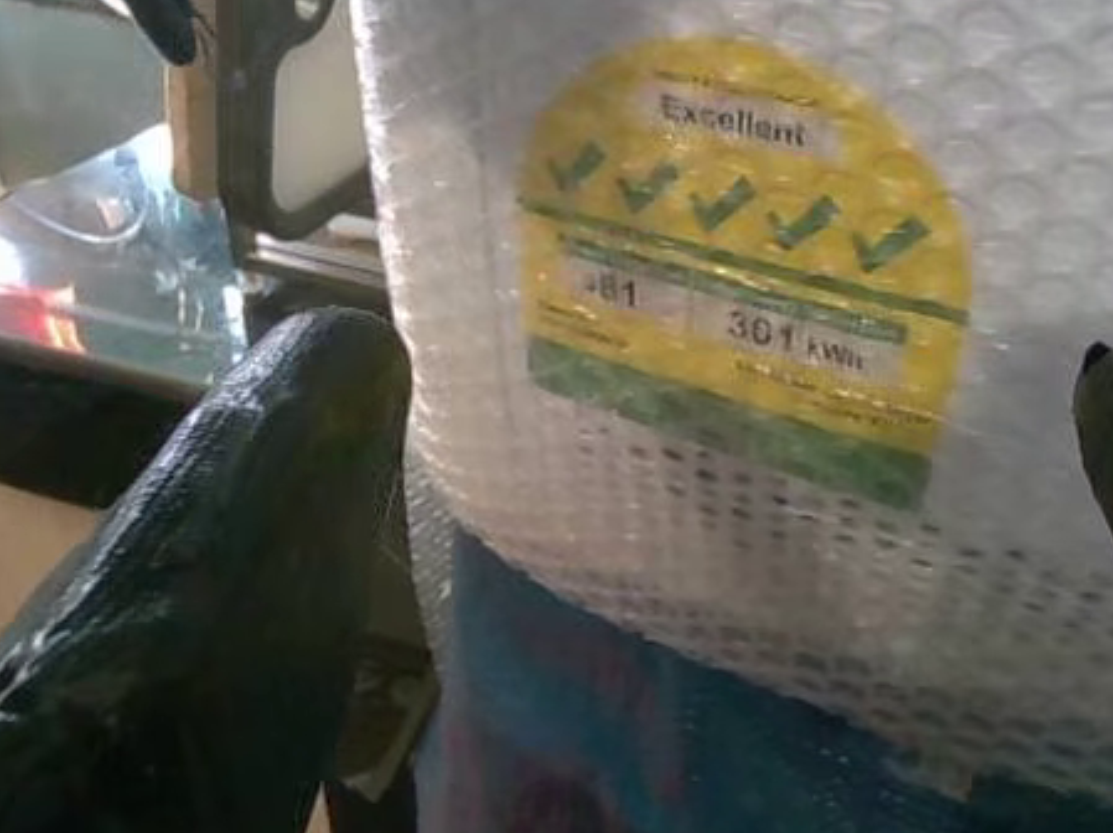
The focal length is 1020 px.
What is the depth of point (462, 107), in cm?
17.9
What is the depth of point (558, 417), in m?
0.214
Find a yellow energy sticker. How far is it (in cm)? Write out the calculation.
Pixel: (737, 254)
Edges: (525, 173), (967, 320)
Span in pixels = sqrt((967 - 525)^2 + (320 - 173)^2) = 466 px
Real span: about 8.0 cm
Depth = focal length * real span / span in pixels = 1020 * 8.0 / 466 = 17.5 cm
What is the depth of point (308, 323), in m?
0.090
